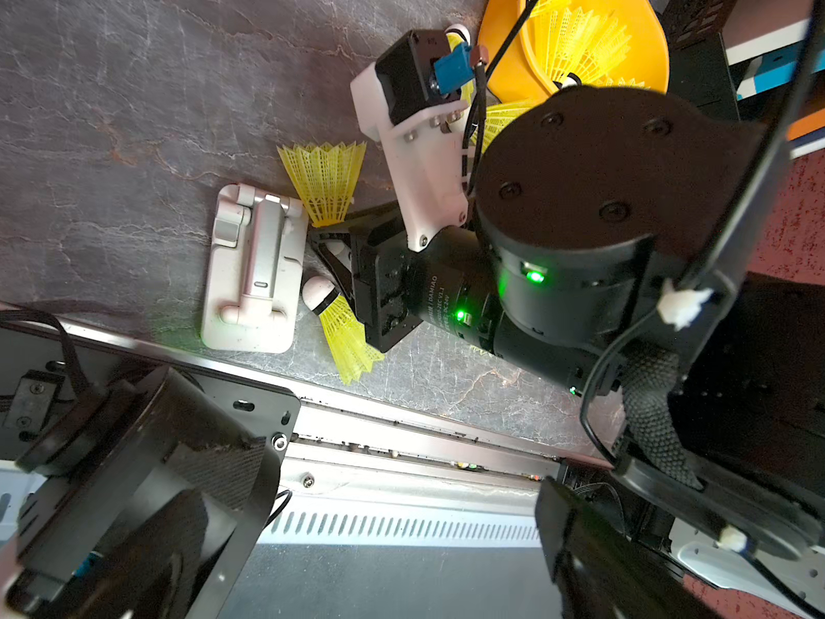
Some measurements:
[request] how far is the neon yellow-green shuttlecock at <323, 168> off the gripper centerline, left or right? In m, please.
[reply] 0.035m to the left
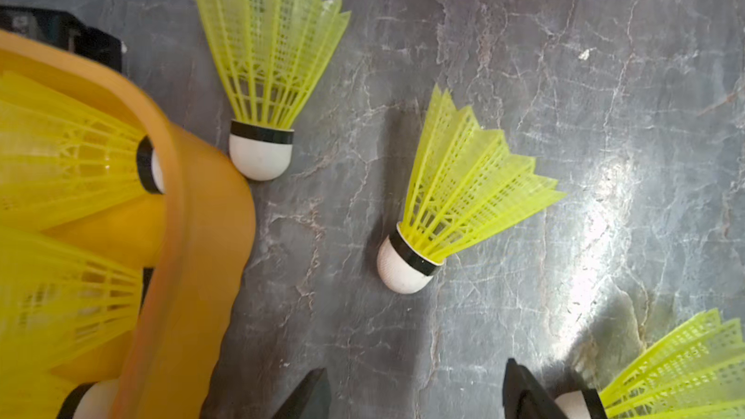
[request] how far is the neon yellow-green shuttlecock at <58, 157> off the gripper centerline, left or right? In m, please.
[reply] 0.139m to the left
